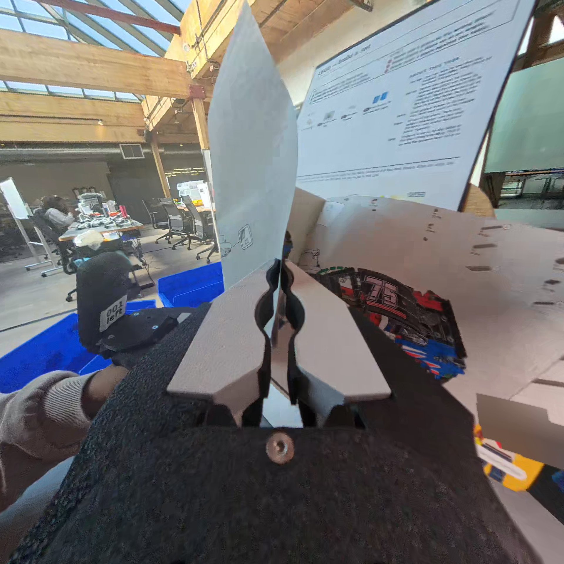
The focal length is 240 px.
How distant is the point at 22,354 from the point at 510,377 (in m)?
0.797

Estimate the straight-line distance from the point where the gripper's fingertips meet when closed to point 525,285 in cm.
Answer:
17.3

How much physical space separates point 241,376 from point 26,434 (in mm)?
343

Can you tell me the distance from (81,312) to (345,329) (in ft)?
0.868

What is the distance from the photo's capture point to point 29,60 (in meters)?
3.326

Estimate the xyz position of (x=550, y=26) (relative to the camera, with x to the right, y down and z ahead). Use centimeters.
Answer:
(317.1, -300.9, 279.0)

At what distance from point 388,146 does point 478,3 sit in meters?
0.141

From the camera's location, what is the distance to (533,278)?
0.164 m

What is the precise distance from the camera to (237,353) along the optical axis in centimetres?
7.5

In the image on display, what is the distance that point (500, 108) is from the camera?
2.530 meters

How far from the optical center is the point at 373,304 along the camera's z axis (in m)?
0.241

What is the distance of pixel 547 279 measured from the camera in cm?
15.9

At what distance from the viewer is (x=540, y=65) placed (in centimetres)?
224.7

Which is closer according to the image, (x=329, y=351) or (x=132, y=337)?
(x=329, y=351)

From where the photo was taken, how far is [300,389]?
2.98 inches

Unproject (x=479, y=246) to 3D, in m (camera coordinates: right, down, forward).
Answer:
(0.155, -0.028, 0.186)

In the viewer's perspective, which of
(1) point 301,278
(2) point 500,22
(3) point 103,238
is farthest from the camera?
(3) point 103,238

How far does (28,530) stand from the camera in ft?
0.970

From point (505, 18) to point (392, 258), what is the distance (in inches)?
9.01

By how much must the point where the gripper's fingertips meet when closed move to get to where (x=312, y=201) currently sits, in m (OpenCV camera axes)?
(0.040, -0.089, 0.153)

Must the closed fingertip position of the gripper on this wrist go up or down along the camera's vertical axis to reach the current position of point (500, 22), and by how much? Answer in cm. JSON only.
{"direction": "up", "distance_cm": 21.7}

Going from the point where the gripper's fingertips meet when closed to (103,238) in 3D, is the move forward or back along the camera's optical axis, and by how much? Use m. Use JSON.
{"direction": "forward", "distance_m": 2.181}

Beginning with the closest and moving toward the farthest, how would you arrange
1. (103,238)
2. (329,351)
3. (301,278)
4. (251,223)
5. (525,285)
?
(329,351), (301,278), (251,223), (525,285), (103,238)

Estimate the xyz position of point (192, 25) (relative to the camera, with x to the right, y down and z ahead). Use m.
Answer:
(-1.493, -4.296, 3.962)

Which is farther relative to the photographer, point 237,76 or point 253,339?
point 237,76

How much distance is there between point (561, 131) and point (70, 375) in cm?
387.3

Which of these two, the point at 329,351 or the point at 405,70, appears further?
the point at 405,70
